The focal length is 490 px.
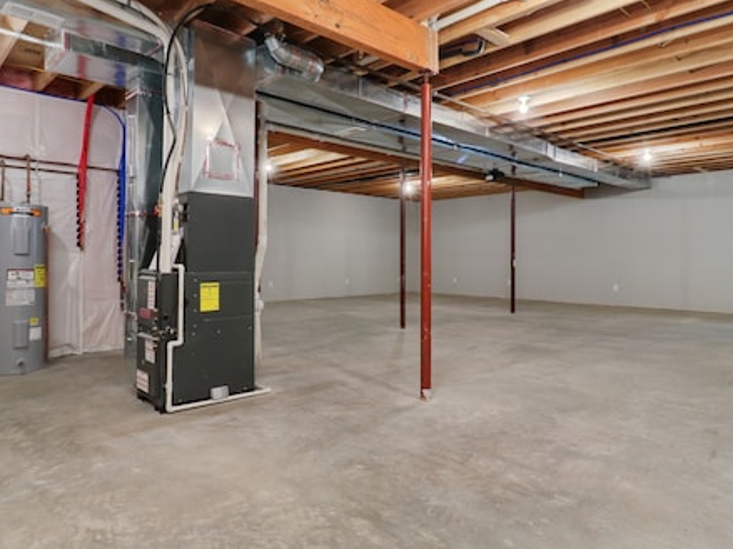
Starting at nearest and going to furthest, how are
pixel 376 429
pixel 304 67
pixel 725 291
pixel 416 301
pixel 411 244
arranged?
pixel 376 429 → pixel 304 67 → pixel 725 291 → pixel 416 301 → pixel 411 244

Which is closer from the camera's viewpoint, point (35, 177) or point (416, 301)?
point (35, 177)

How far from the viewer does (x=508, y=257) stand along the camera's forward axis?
1173 centimetres

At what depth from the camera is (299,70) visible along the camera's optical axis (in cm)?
349

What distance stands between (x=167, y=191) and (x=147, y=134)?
1098 mm

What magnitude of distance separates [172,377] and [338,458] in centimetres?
125

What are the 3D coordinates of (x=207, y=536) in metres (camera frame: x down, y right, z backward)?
(0.94, -0.57, -1.73)

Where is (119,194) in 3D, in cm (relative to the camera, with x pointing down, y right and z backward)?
(-83, -256, -491)

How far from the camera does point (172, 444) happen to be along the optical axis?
2.54 meters

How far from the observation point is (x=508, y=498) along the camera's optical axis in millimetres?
2119

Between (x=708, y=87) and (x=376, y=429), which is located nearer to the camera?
(x=376, y=429)

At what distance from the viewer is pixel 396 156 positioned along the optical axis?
6.57m

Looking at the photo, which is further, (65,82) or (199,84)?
(65,82)

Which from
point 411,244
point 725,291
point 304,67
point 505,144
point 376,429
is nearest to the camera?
point 376,429

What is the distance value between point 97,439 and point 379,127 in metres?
3.82

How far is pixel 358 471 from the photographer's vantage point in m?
2.32

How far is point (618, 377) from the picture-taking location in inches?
167

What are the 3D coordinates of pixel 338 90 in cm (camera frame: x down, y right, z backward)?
(-148, -24, -396)

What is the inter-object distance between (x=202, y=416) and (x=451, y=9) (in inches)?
123

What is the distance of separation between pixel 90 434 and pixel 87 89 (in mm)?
3569

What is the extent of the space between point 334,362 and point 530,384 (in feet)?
5.55

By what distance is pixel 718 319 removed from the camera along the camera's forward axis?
324 inches

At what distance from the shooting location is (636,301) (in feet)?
33.0
